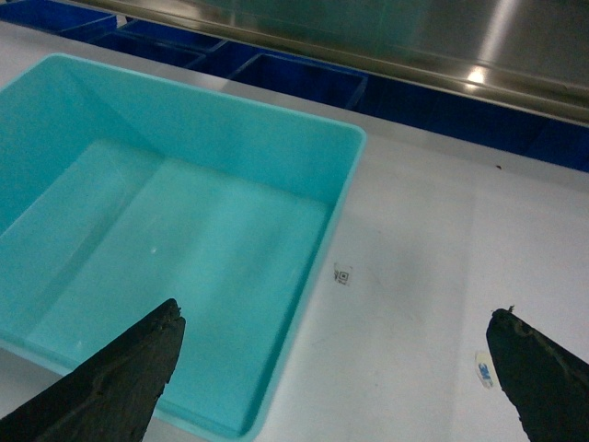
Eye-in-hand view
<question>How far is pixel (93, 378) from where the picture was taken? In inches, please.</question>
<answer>That's 2.7 in.</answer>
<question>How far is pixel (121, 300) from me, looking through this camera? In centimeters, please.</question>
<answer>That's 31.9 cm.</answer>
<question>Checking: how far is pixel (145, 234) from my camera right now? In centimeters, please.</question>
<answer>Maybe 36.0 cm.</answer>
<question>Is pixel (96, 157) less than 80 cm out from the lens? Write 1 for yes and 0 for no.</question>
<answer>1</answer>
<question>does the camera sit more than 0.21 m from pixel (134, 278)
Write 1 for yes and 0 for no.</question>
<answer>1</answer>
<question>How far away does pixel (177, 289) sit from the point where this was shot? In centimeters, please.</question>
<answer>Estimated at 32.7 cm.</answer>
